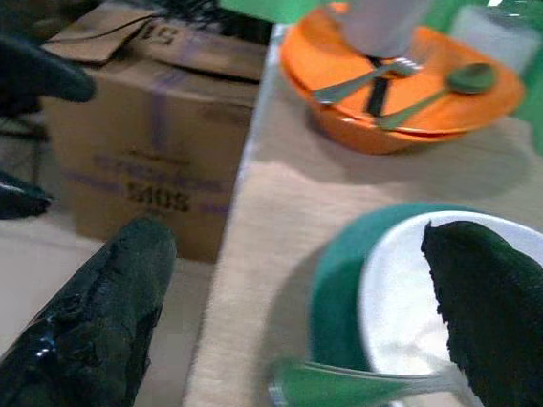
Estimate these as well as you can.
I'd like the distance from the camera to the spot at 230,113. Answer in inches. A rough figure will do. Approx. 28 in
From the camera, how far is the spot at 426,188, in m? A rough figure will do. Approx. 0.34 m
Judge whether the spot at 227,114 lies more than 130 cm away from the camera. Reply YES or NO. NO
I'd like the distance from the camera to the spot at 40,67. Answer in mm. Approx. 187 mm
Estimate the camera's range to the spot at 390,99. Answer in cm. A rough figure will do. Approx. 34 cm
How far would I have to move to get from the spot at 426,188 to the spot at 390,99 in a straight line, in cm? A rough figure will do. Approx. 8 cm
